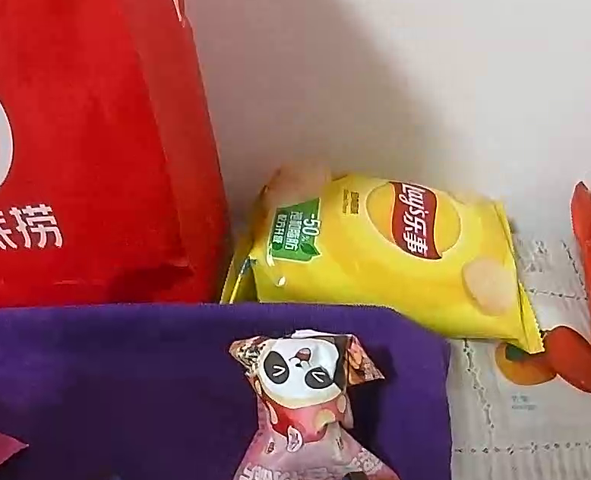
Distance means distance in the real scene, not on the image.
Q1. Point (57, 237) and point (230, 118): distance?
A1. around 0.146 metres

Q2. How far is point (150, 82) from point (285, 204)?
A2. around 0.129 metres

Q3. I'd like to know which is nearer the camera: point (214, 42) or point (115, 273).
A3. point (115, 273)

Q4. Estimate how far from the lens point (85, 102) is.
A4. around 0.175 metres

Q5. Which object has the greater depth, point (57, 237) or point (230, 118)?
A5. point (230, 118)

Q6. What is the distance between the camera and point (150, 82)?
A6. around 0.175 metres

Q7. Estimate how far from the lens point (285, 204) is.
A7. around 0.285 metres

